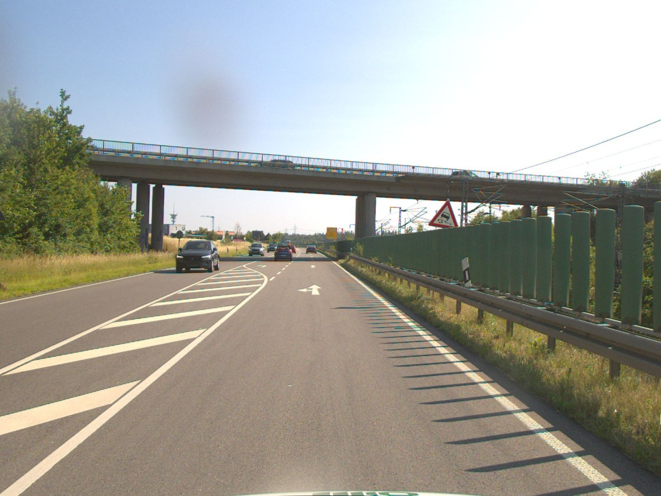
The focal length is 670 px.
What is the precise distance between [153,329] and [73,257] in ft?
88.6

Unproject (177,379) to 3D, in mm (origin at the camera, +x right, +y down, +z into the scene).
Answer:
(-1718, 1413, 7523)

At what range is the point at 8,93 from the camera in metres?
34.2

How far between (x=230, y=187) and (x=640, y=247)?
6858 cm

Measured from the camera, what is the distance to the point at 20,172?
27579 millimetres

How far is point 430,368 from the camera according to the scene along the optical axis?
8.38 meters

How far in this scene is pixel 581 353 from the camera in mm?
8683

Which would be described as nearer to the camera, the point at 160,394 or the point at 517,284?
the point at 160,394

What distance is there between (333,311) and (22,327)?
650 centimetres

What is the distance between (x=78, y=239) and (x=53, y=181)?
6533 millimetres

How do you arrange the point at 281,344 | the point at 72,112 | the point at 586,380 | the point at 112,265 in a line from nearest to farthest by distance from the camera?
the point at 586,380, the point at 281,344, the point at 112,265, the point at 72,112

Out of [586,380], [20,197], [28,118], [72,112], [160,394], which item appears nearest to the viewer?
[160,394]

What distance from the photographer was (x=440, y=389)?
23.5 feet

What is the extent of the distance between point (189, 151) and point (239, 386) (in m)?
52.9

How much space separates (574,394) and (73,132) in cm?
3916

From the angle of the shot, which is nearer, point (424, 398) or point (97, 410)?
point (97, 410)

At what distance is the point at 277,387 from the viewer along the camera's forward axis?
7.11 m

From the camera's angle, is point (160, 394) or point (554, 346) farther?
point (554, 346)

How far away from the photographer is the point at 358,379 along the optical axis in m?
7.65

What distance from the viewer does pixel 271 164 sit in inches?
2484

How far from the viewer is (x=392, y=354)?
9469mm

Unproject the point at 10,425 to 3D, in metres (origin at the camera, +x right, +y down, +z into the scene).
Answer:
(-2.64, 1.40, 5.52)

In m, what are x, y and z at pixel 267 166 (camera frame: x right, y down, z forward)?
(-5.79, -7.17, 61.43)
